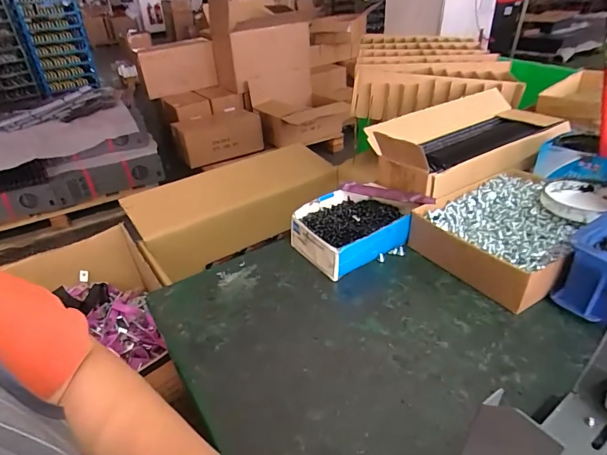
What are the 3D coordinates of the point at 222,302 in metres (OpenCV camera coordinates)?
(-0.100, 0.091, 0.465)

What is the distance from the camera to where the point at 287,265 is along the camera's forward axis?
0.520 metres

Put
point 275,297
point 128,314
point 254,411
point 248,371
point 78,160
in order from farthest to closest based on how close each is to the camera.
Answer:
point 78,160 > point 128,314 > point 275,297 > point 248,371 > point 254,411

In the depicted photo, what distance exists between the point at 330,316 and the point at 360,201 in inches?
8.64

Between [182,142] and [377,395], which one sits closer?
[377,395]

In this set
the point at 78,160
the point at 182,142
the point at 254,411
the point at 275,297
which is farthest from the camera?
the point at 182,142

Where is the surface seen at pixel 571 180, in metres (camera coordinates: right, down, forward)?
(0.348, -0.061, 0.533)

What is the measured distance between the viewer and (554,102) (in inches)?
27.58

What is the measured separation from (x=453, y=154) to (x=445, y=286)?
23.4 centimetres

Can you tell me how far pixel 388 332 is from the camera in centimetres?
41.8

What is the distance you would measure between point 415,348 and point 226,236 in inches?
25.62

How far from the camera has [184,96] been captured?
2.537 meters

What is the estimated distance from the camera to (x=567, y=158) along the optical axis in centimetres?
54.5

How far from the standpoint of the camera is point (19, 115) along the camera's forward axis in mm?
2128

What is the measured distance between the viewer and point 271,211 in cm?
98.3

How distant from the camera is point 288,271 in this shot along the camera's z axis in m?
0.510

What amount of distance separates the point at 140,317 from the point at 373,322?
0.488 metres

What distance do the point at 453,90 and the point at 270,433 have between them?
71.0 cm

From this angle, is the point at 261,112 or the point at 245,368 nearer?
the point at 245,368

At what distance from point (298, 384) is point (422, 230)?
0.247 metres

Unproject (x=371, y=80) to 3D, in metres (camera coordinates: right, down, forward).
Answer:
(0.134, -0.293, 0.786)

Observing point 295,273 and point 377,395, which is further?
point 295,273

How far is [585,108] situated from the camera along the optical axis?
0.678 metres
